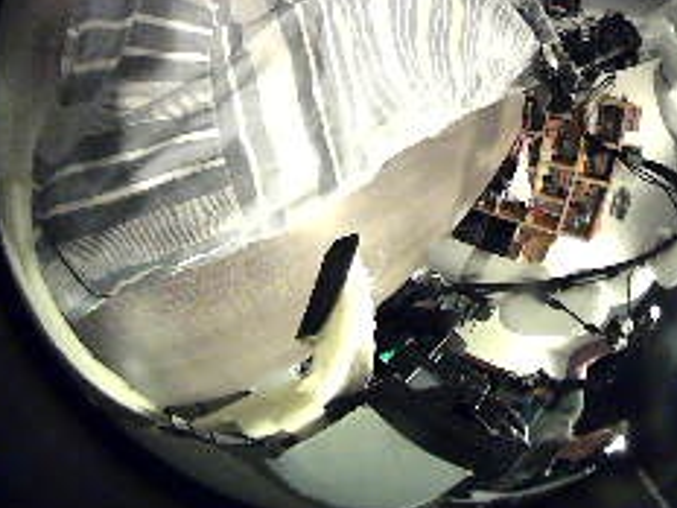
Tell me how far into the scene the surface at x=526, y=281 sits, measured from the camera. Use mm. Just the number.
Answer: 379
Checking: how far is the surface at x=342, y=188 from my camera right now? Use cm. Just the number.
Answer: 13
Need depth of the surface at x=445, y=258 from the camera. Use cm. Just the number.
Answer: 50
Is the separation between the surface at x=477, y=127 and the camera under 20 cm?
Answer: No.
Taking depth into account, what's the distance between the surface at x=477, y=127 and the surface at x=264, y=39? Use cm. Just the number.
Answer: 39
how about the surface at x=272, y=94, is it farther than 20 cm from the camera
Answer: No.
